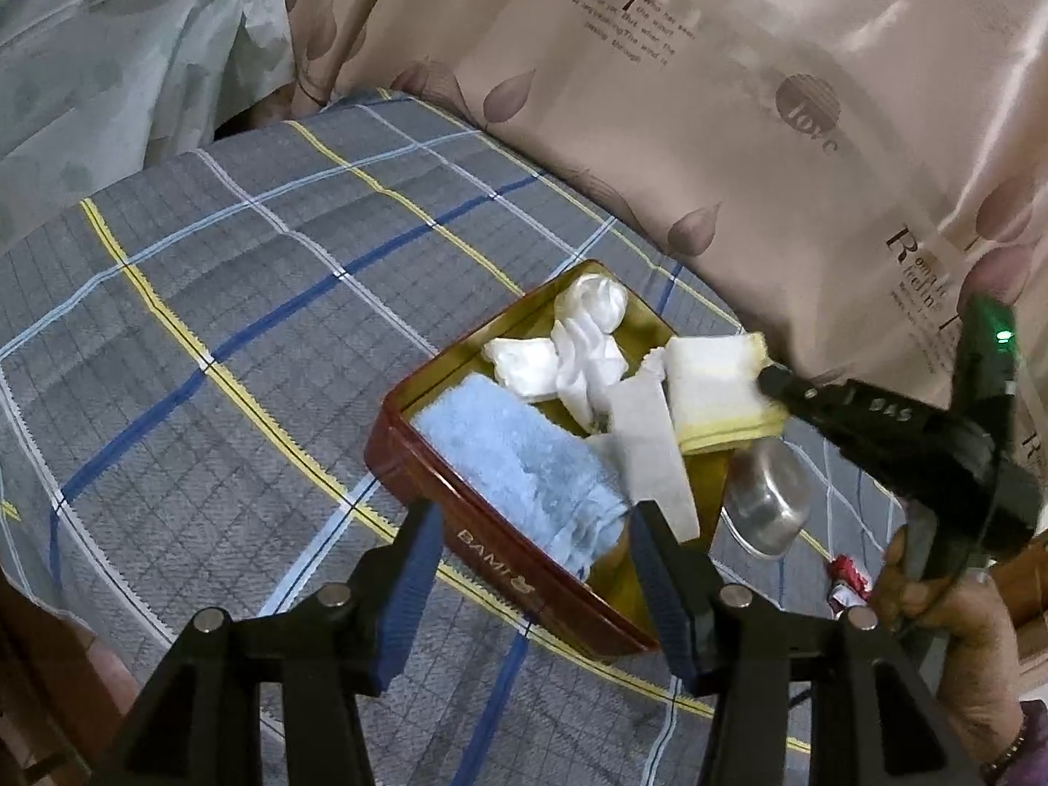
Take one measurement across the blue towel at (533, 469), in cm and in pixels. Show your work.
True size ~ 11.1 cm
Endpoints: (445, 391), (616, 543)
Size in the image = sqrt((616 - 445)**2 + (543 - 391)**2) = 229 px
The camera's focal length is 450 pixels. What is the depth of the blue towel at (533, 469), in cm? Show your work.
Depth = focal length * true size / size in the image = 450 * 11.1 / 229 = 21.8 cm
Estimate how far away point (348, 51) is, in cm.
40.5
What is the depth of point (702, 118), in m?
0.409
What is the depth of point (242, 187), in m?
0.257
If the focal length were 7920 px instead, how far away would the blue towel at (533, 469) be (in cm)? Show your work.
Depth = focal length * true size / size in the image = 7920 * 11.1 / 229 = 383.9 cm
